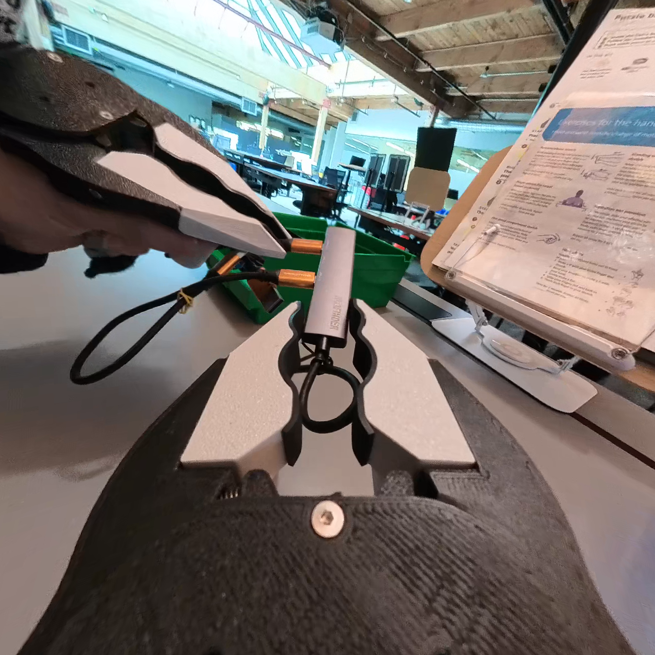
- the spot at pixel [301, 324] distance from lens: 13 centimetres
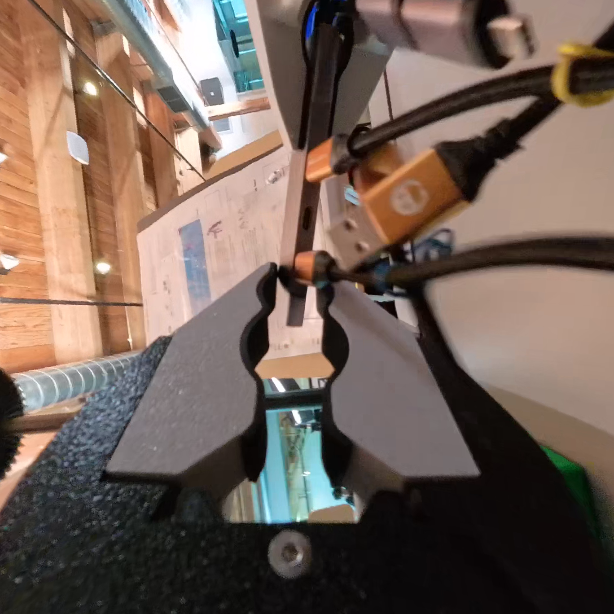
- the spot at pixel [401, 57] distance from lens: 41 centimetres
